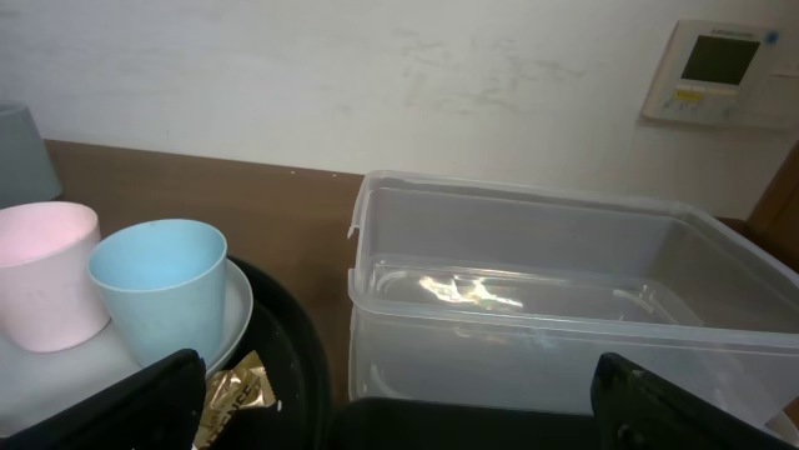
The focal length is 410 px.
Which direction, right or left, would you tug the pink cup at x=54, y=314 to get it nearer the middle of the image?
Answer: Right
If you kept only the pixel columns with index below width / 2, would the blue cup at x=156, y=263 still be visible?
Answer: Yes
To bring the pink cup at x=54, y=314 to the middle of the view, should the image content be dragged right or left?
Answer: Right
